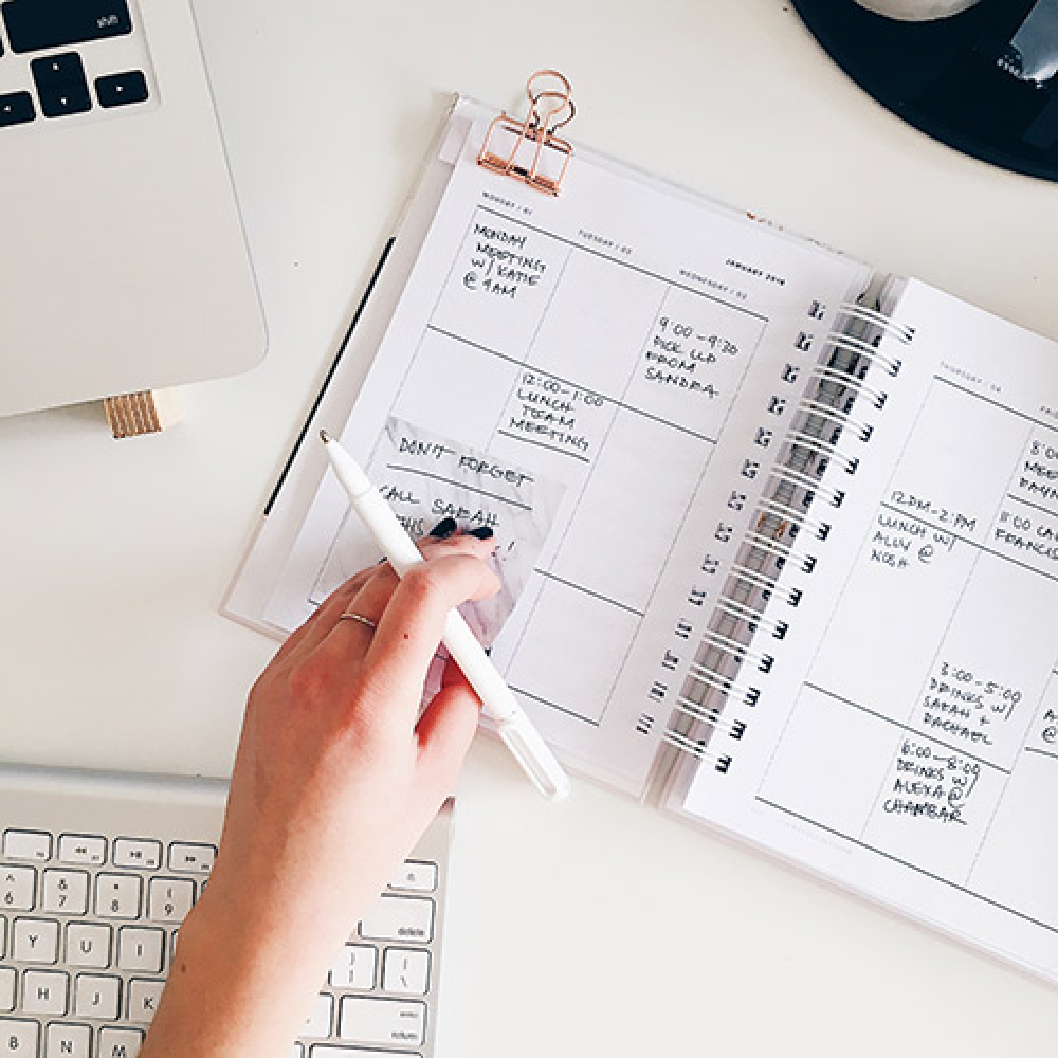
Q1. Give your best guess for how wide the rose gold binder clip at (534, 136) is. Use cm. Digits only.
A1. 3.0

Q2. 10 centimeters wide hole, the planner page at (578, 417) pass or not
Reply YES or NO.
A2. NO

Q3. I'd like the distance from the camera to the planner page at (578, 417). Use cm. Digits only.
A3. 73.0

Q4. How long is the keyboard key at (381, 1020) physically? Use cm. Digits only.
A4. 2.9

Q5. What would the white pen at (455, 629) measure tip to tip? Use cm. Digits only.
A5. 15.0

